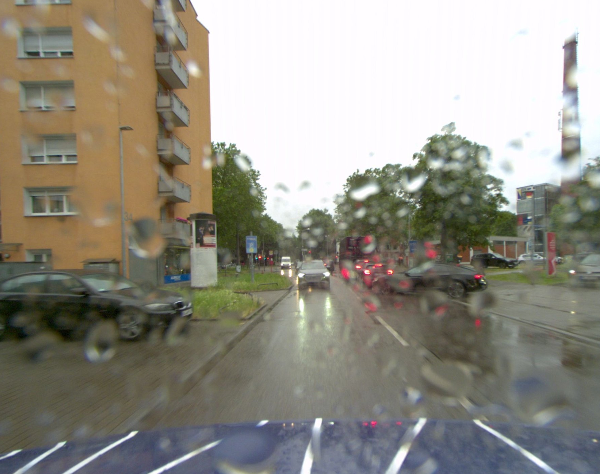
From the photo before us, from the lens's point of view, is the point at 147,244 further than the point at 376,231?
No

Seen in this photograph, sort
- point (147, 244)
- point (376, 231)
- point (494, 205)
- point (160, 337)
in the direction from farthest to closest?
point (376, 231) → point (147, 244) → point (494, 205) → point (160, 337)

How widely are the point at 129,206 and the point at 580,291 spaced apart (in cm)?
2211

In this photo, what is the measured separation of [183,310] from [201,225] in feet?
33.9

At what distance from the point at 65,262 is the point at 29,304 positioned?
509 inches

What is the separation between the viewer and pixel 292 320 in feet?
28.1

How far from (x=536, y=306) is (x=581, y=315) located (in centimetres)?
182

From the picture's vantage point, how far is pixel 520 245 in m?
56.7

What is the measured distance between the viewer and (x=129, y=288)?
25.3 feet

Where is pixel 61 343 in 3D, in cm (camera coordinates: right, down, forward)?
(-506, 229, 674)

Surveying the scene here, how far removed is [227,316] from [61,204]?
1488cm

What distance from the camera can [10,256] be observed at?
17294 millimetres

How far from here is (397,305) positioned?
1107 centimetres

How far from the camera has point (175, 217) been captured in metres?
23.0

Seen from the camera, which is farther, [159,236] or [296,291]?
[159,236]

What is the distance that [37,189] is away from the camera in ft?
58.1

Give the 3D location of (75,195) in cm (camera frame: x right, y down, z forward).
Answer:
(-1190, -210, 1759)

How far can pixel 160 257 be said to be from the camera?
2039 cm

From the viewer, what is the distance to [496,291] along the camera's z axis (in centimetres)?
1337

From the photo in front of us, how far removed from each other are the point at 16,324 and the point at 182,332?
2.99 m

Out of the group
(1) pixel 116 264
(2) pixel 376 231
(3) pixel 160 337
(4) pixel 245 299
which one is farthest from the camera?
(2) pixel 376 231

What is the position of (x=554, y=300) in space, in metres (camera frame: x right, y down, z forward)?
(9.05, 2.25, 10.17)

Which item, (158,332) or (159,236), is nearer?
(158,332)
